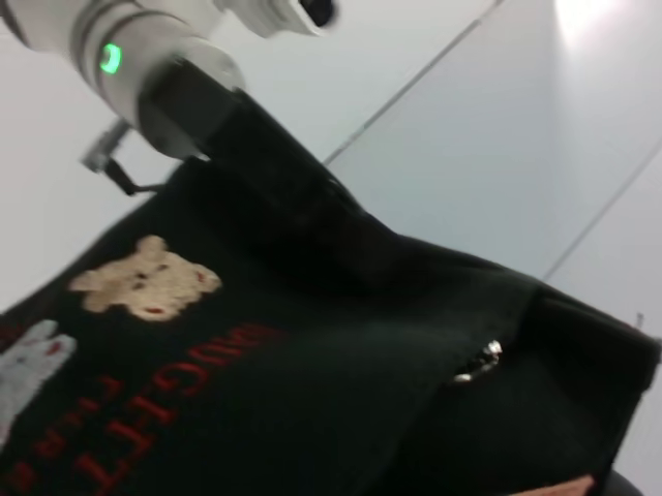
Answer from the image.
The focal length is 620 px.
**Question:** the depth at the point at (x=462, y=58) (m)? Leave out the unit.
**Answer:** 0.992

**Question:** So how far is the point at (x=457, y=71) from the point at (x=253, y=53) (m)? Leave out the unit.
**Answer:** 0.325

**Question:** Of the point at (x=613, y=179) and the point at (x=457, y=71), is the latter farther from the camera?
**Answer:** yes

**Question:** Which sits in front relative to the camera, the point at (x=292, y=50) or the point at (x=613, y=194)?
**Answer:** point at (x=613, y=194)

